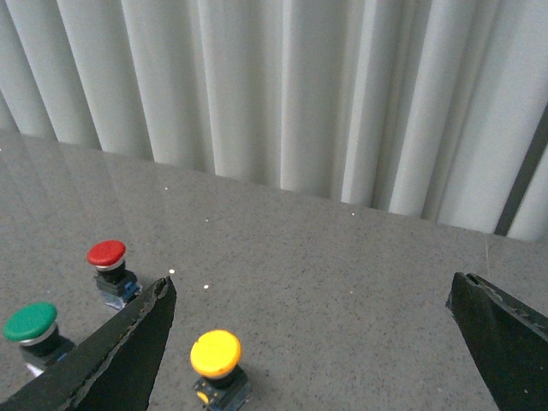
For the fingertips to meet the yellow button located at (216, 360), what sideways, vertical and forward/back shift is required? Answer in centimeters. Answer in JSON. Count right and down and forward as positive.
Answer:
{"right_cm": -5.2, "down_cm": 15.8, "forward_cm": 8.9}
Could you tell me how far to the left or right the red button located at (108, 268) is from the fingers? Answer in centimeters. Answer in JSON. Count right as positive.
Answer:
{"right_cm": -18.3}
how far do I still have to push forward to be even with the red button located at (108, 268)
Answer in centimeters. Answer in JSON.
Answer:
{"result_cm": 20.1}
